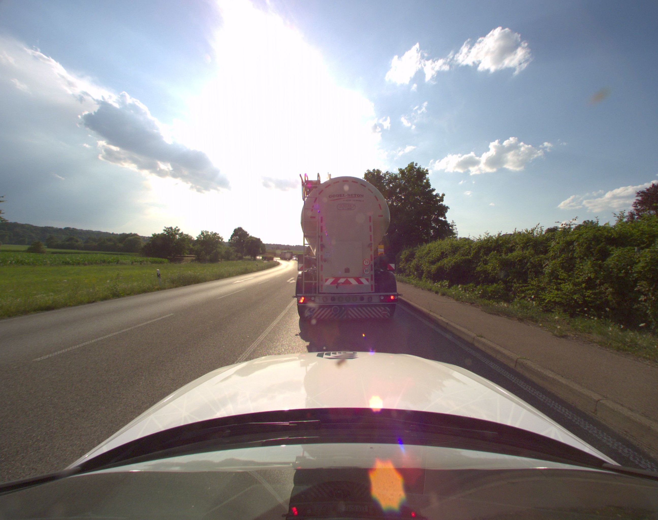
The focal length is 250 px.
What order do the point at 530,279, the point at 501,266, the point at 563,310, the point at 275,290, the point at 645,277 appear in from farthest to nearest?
the point at 275,290 → the point at 501,266 → the point at 530,279 → the point at 563,310 → the point at 645,277

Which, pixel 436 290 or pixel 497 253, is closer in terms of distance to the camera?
pixel 497 253

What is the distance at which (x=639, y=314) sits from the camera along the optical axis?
443 centimetres

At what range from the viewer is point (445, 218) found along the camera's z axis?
82.1 feet

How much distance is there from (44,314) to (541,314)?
13.0 m

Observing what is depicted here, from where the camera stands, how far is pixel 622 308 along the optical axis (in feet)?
15.4

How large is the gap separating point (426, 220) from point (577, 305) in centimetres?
1952

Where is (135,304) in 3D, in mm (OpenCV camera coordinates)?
(-6990, 1586, 8682)

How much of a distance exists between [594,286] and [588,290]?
0.15 m

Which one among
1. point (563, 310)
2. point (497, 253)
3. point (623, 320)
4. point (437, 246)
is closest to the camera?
point (623, 320)

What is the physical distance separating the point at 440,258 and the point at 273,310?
934 centimetres

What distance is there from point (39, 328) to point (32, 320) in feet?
4.47

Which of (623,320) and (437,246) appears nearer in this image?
(623,320)

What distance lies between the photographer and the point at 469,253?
10.3m

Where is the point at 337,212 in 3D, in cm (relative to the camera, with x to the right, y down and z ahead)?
(9, -116, 626)

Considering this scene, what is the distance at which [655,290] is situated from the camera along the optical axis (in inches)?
163

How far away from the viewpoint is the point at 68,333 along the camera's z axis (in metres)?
5.21

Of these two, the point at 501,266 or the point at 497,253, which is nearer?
the point at 501,266

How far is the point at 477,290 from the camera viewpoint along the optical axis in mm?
8113

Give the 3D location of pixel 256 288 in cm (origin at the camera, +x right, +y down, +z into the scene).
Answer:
(-425, 159, 1348)

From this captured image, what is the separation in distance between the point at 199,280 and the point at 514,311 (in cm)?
1721

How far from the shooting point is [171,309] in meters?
7.63

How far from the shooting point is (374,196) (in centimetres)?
650
